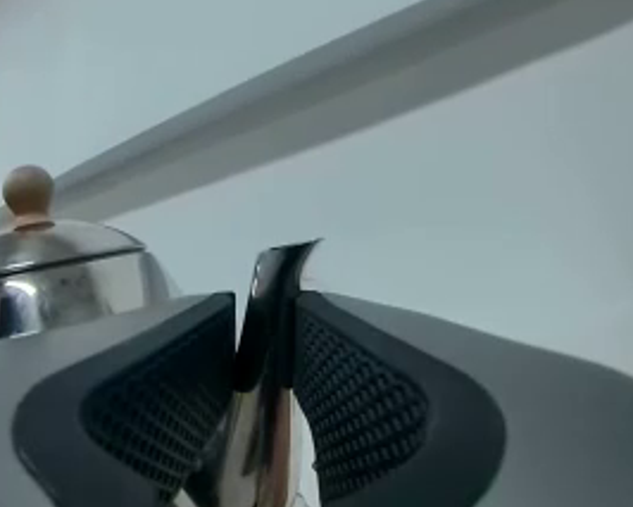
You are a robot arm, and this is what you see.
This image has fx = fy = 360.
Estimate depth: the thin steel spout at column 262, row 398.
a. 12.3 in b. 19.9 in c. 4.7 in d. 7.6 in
c
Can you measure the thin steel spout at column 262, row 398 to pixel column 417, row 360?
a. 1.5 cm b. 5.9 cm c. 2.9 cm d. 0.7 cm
b
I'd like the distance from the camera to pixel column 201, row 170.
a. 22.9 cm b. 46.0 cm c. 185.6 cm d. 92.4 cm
d
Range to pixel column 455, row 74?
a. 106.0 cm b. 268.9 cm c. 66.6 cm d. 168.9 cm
c
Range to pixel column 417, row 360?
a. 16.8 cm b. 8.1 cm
b
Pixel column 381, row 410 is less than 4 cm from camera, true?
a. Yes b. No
b
